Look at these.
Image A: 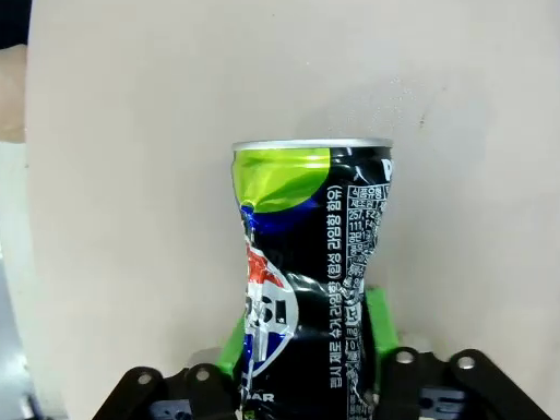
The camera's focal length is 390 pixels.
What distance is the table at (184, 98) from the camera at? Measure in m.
0.15
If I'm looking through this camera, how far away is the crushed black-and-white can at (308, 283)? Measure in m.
0.10
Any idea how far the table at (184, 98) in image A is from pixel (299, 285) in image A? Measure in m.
0.09
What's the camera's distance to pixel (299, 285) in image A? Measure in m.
0.10
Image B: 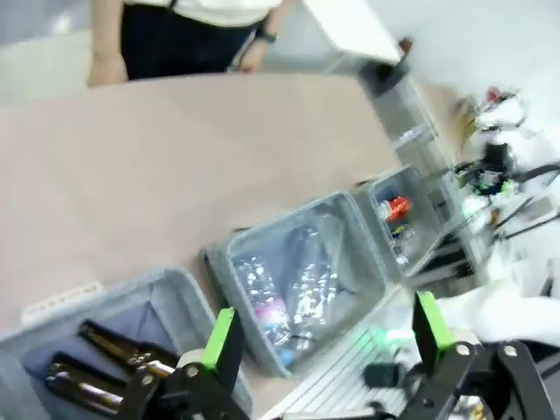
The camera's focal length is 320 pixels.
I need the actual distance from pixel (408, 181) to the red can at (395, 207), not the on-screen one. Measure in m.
0.11
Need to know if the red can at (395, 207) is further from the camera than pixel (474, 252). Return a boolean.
false
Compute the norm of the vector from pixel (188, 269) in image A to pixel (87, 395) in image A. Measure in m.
0.10
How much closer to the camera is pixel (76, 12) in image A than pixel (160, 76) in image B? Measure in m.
0.42
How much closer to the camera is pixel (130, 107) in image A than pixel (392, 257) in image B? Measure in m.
0.49
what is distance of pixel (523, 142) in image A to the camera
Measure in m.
0.13
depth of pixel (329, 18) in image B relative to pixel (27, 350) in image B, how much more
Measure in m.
0.74
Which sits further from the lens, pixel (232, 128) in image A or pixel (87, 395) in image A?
pixel (87, 395) in image A
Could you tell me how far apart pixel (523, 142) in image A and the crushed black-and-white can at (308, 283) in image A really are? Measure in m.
0.10
